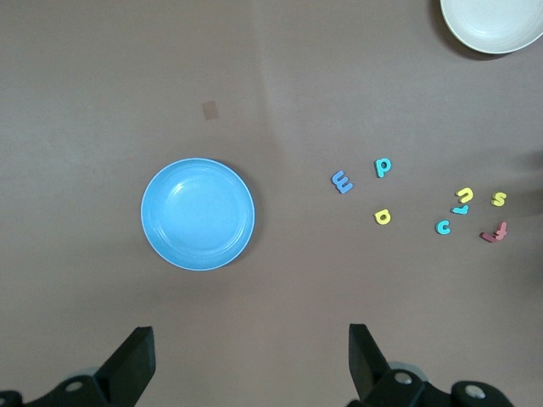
[request] distance from camera to the blue plate seen at (197,214), in centimetres? Digits only.
[reply] 59.0
[request] How far back from the lens is point (498,138), in centimetres? Digits only.
[reply] 57.1
[request] Let me check the distance from point (25,365) to the blue plate seen at (197,214). (in centimetres) Digits only.
[reply] 45.7
[request] At what distance from the camera does point (304,336) appear, in centimetres? Digits only.
[reply] 62.4
[request] camera to point (526,114) distance pls
(in centimetres) Digits only.
[reply] 56.5
[request] Compared with point (25,365), is point (245,19) closer to the camera?
[reply] Yes
